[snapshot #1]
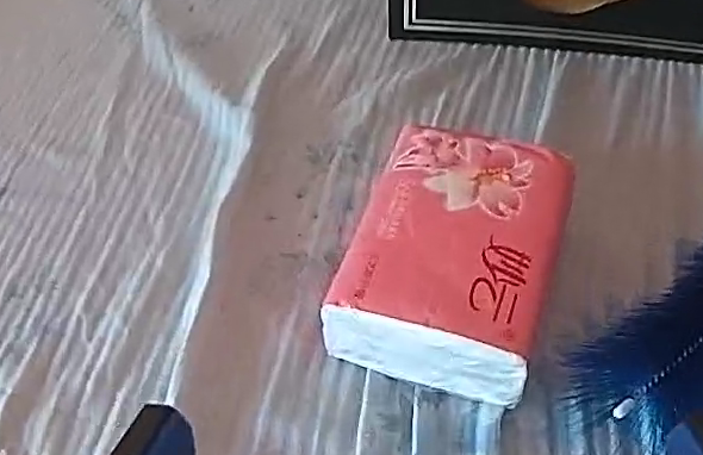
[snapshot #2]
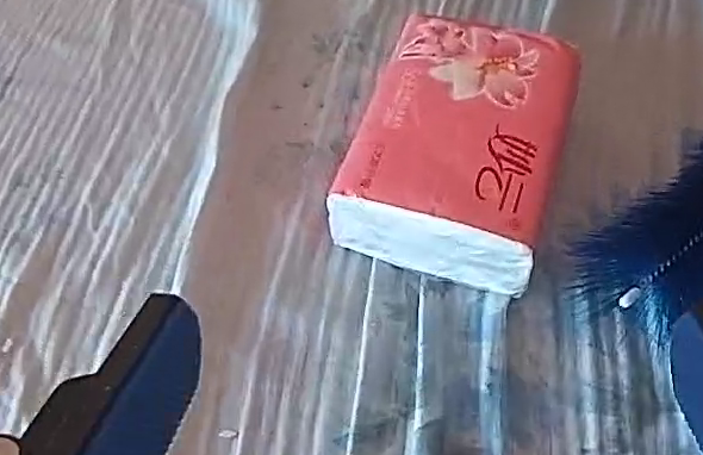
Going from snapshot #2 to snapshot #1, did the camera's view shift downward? No.
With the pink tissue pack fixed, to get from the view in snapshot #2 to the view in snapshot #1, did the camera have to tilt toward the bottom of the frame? No.
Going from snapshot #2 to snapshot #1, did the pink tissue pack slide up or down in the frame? Down.
